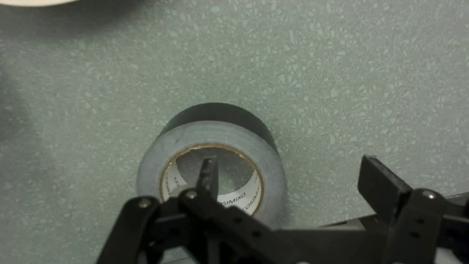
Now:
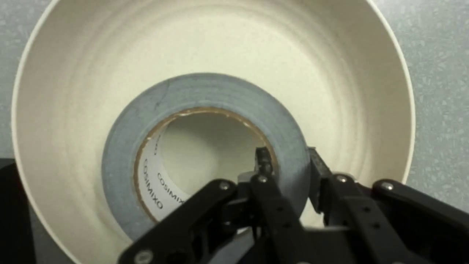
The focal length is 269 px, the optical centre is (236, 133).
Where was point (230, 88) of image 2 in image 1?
moved
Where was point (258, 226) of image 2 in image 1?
on the gripper
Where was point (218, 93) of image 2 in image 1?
moved
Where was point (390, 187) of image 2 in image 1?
on the gripper
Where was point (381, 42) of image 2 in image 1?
out of view
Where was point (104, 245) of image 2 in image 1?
out of view
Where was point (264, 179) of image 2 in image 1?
on the gripper
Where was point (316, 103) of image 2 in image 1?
out of view
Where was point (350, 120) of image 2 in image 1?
out of view
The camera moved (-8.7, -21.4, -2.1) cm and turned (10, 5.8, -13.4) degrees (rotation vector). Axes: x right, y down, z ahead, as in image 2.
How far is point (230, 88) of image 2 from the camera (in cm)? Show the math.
Match in image 1: it moved, so can't triangulate
Estimated depth ≈ 14.1 cm
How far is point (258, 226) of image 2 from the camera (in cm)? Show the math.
Match in image 1: it moves with the camera, so can't triangulate
Estimated depth ≈ 10.8 cm
